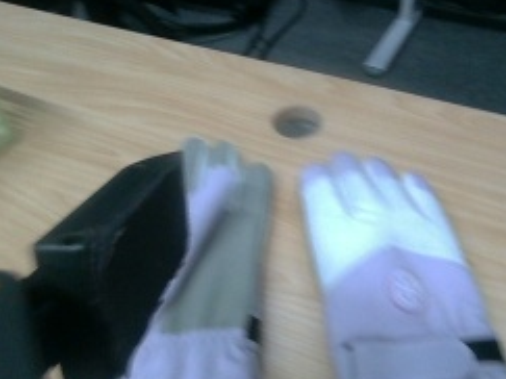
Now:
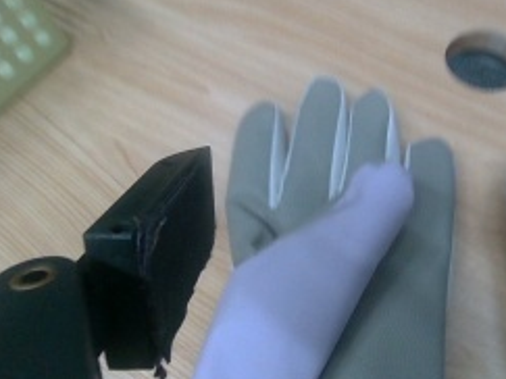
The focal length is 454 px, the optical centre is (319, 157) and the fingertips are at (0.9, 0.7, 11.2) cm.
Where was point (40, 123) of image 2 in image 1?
out of view
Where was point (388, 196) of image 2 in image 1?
[221, 182]
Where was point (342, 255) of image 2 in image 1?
[195, 215]
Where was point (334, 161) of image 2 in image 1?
[195, 175]
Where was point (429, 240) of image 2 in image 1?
[252, 211]
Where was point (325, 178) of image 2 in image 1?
[191, 184]
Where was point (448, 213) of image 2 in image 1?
[265, 200]
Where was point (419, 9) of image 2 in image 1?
[258, 97]
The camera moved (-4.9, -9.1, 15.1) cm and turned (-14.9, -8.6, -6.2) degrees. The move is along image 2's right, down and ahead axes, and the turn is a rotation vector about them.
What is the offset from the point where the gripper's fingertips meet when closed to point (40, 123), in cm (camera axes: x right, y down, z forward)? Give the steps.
In image 1: out of view, so can't triangulate
Estimated depth ≈ 27.9 cm
Right of the camera ≈ -17.3 cm
Down from the camera ≈ -2.1 cm
From the fingertips = (right, down, depth) - fingertips = (-17.3, -2.1, 27.9) - (0.9, 0.7, 11.2) = (-18.2, -2.8, 16.7) cm
Between the fingers? no
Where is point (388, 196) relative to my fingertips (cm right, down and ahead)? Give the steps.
In image 1: (221, 182)
Lens distortion: small
With the camera's turn undone = (221, 182) rotated by (14.9, 8.6, 6.2) degrees = (294, 56)
Parallax in y = 56 - 196 = -140 px
Pixels from centre = 56 - 157 = -101 px
Depth = (focal length × move down - pixels from centre × move ahead) / parallax = (454 × (-9.1) - (-101) × 15.1) / (-140) = (-4131.4 - (-1525.1)) / (-140) = -2606.3 / (-140) = 18.6 cm
Right of the camera = (x - centre x) × depth / focal length = (388 - 319) × 18.6 / 454 = 2.8 cm
Down from the camera = (y - centre y) × depth / focal length = (196 - 157) × 18.6 / 454 = 1.6 cm
From the fingertips = (right, down, depth) - fingertips = (2.8, 1.6, 18.6) - (0.9, 0.7, 11.2) = (1.9, 0.9, 7.4) cm
Between the fingers? no
